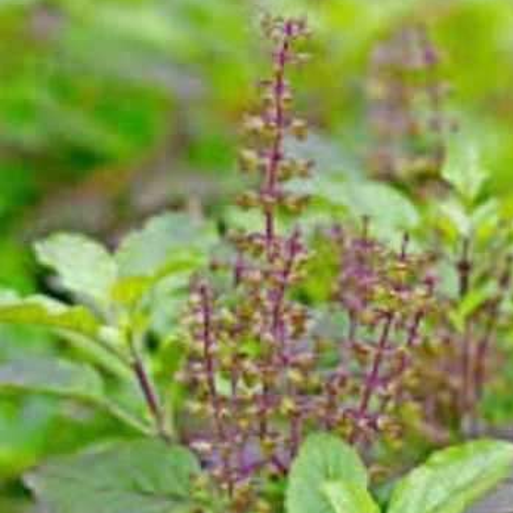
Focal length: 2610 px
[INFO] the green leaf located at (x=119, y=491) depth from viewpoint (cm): 55.0
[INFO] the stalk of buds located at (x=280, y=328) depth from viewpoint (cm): 52.7
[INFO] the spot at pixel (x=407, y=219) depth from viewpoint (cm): 58.7
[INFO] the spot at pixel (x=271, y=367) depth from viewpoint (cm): 52.2
